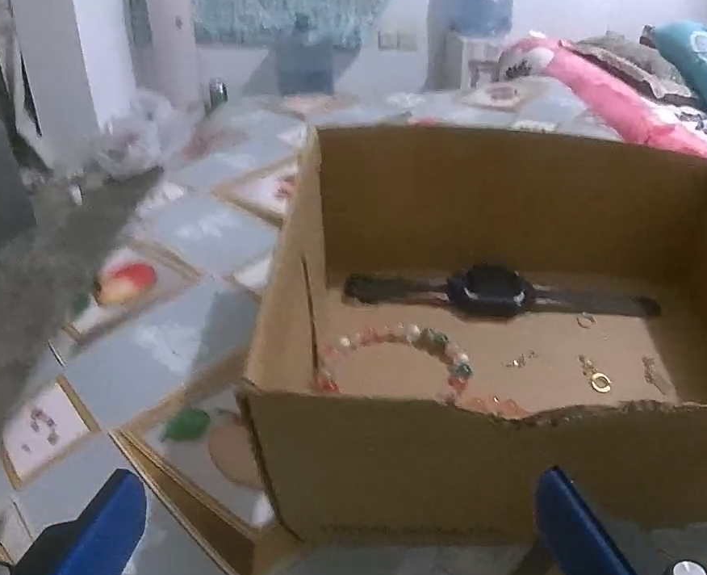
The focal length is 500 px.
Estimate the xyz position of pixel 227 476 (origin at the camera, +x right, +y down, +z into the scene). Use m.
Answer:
(-0.065, 0.097, 0.239)

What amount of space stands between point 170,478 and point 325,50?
85.29 inches

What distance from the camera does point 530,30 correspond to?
2041mm

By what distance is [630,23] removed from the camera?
1975mm

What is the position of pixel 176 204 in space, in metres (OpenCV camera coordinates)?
(-0.175, -0.085, 0.469)

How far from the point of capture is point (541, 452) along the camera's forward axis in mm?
151

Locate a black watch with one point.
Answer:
(489, 291)

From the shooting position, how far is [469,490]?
6.72 inches

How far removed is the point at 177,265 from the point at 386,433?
290 millimetres

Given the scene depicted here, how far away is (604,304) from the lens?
340mm

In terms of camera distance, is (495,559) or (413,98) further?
(413,98)

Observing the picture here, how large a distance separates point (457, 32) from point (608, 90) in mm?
1533

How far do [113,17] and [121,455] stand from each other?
2106 millimetres

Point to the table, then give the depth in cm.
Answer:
(178,341), 31.8 cm

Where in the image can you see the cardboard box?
(534, 463)

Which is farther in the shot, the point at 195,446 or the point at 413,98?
the point at 413,98

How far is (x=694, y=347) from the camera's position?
0.301 m

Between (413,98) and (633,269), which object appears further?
(413,98)

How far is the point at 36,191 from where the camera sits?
66.23 inches

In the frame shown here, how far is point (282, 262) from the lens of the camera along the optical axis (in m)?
0.198
